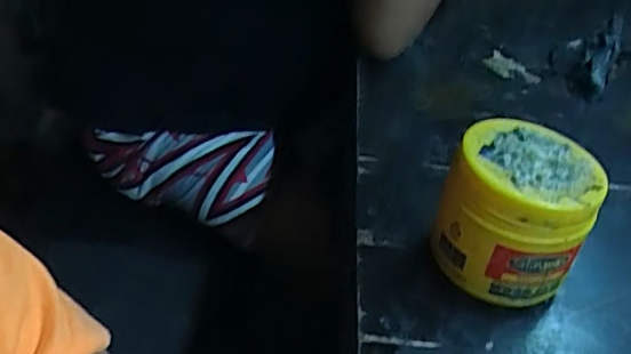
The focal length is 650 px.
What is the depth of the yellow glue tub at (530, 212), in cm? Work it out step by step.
Opposite edges: (549, 129), (479, 299)
Real span ≈ 12.0 cm
Span in pixels = √((549 − 479)² + (299 − 129)²) = 184 px
Distance = focal length × real span ÷ span in pixels = 650 × 12.0 ÷ 184 = 42.4 cm
